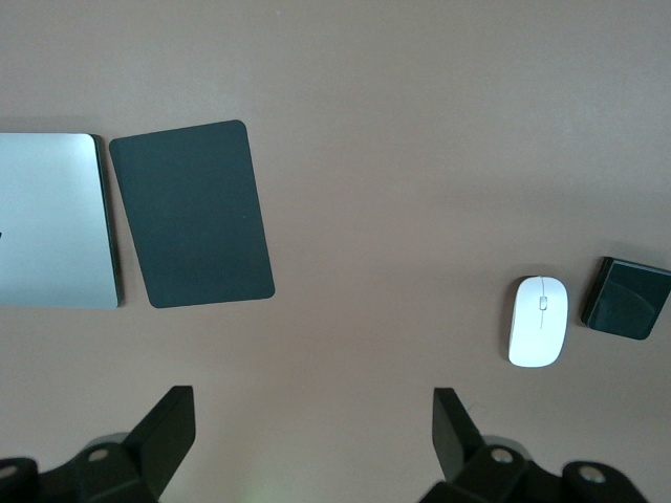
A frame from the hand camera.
### Left of the end effector or right of it, where's the mouse?
Right.

### Sideways move to line up with the phone, please.
Right by 33.1cm.

### Is the phone beyond where the jaws end up after a 14cm advance along their pointing direction? True or false?
True.

### Along the tool's pointing axis, how far past the tip is the mouse?
28.3cm.

